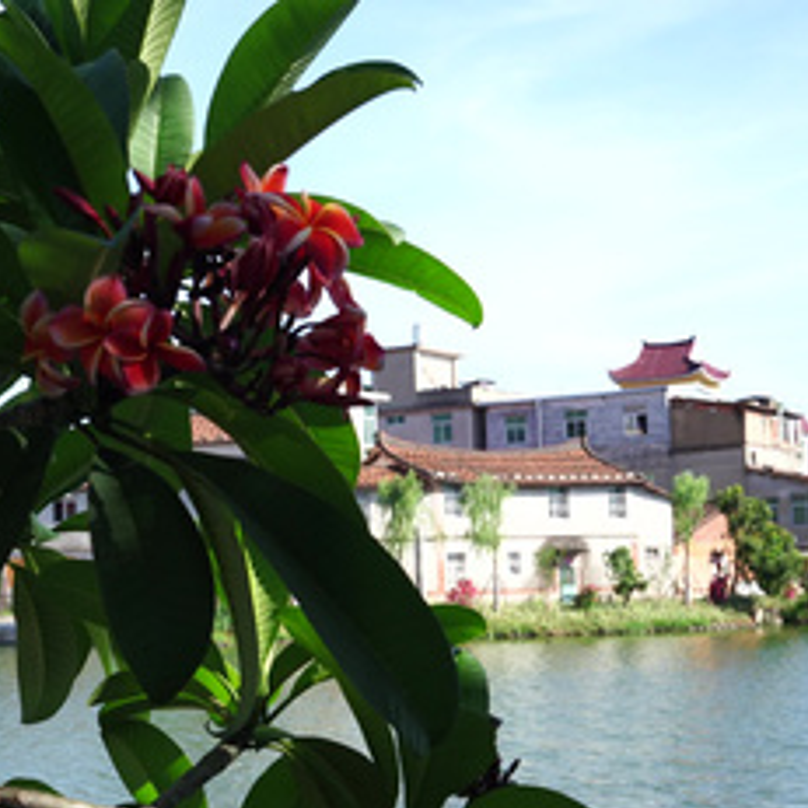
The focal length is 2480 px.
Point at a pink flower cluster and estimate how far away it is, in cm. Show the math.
Pixel: (215, 299)
Endpoints: (22, 316), (348, 285)
Span in the image = √((348 - 22)² + (316 - 285)²) = 327 px
Real span ≈ 23.4 cm
Depth = focal length × real span / span in the image = 2480 × 23.4 / 327 = 177.5 cm
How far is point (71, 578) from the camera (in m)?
2.643
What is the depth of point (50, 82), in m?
1.801
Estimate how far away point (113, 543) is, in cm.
189.1
